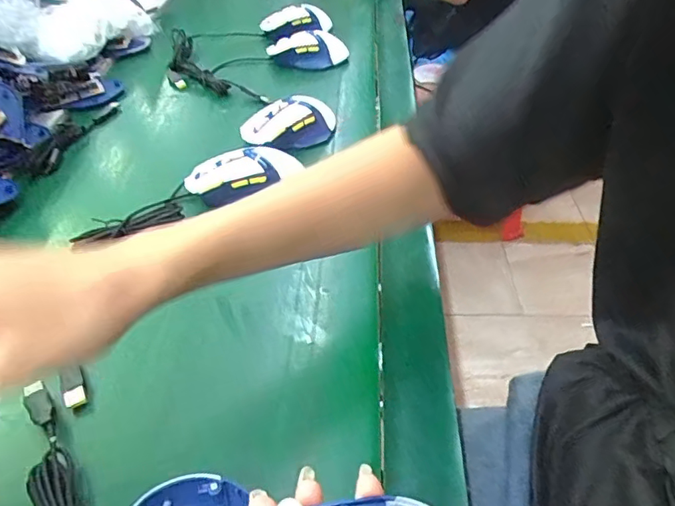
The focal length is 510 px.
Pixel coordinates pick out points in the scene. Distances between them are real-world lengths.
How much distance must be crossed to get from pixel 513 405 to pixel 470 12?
90.2 centimetres

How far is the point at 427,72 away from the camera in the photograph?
44.56 inches

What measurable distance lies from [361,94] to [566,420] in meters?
0.52

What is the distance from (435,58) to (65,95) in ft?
2.45

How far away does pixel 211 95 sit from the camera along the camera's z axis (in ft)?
2.34

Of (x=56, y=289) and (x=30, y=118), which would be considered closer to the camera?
(x=56, y=289)

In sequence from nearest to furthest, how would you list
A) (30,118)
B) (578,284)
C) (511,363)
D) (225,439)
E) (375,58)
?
(225,439) < (30,118) < (375,58) < (511,363) < (578,284)

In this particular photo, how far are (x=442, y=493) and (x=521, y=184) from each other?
20.6 cm

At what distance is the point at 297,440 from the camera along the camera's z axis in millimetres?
361

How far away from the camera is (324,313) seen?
42.2 centimetres

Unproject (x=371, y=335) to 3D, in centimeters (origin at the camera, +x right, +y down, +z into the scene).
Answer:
(2.8, 6.7, 41.6)

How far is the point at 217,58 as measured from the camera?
0.80 meters

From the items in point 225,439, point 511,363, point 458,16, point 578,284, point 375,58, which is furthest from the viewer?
point 578,284

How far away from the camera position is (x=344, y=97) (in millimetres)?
708

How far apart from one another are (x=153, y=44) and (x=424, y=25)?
0.51 m

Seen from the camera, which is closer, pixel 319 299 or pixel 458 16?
pixel 319 299

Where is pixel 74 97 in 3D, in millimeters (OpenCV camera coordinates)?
(-337, -200, 686)

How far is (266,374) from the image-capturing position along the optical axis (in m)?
0.39

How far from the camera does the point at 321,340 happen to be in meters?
0.41

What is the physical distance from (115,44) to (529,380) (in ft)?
2.45

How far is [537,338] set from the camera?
4.296 feet

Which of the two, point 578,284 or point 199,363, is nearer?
point 199,363

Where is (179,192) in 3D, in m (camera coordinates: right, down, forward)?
(-0.160, -0.061, 0.537)
